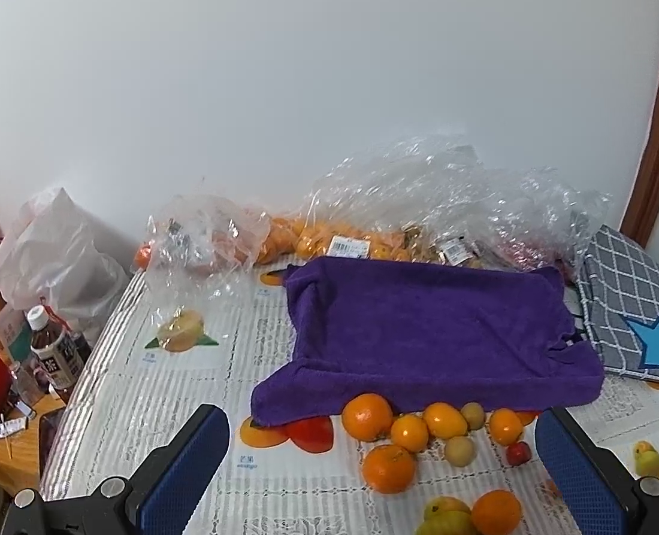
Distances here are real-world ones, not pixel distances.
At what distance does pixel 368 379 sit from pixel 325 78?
0.447m

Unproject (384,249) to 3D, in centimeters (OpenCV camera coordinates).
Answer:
(7.9, -2.6, 52.5)

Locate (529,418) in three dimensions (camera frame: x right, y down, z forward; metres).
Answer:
(0.198, 0.150, 0.308)

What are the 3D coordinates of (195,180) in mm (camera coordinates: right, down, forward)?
(-232, -150, 590)

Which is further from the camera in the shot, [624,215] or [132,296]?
[624,215]

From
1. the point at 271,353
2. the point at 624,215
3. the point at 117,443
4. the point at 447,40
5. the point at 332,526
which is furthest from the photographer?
the point at 624,215

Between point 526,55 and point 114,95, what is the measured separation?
69.9 centimetres

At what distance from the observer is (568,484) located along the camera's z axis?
0.072 m

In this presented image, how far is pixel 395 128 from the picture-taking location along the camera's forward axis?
22.14 inches

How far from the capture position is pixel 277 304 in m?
0.460

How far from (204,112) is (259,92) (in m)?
0.094

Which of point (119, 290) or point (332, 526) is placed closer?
point (332, 526)

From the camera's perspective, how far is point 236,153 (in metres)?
0.572

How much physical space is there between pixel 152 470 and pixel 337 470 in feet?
0.769

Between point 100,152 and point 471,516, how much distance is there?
0.736 m

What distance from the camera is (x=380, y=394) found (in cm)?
31.4

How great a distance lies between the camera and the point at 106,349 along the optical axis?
1.227ft

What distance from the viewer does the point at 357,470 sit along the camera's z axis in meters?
0.271

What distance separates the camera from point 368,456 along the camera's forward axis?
25.9 cm

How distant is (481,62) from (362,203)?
0.315 m

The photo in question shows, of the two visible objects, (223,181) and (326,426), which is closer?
(326,426)

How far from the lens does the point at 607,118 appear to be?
0.535 m

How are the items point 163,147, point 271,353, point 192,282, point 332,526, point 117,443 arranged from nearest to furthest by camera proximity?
point 332,526 < point 117,443 < point 271,353 < point 192,282 < point 163,147
